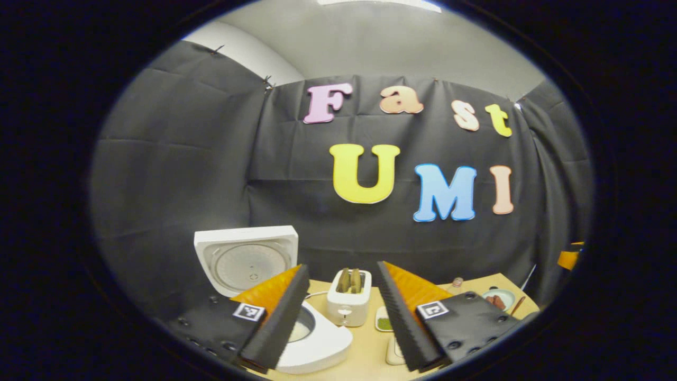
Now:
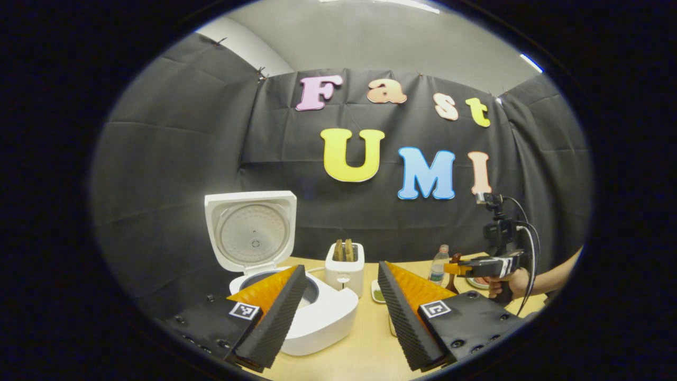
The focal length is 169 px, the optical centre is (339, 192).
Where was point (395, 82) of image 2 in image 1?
[410, 89]
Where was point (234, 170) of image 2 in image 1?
[240, 188]
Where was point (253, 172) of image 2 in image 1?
[260, 190]
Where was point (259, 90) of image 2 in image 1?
[266, 101]
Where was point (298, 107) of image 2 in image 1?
[306, 119]
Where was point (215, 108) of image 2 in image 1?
[218, 123]
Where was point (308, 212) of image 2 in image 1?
[317, 234]
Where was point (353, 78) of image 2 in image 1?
[364, 86]
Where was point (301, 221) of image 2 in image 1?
[310, 245]
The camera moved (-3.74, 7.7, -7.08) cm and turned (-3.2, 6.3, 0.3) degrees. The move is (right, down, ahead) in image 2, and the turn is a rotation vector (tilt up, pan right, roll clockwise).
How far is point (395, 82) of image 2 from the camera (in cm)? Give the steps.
In image 1: (410, 89)
Lens distortion: too large to triangulate
Depth by eye ≈ 87.0 cm
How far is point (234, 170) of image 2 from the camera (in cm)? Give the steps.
In image 1: (240, 188)
Lens distortion: too large to triangulate
Depth by eye ≈ 86.9 cm
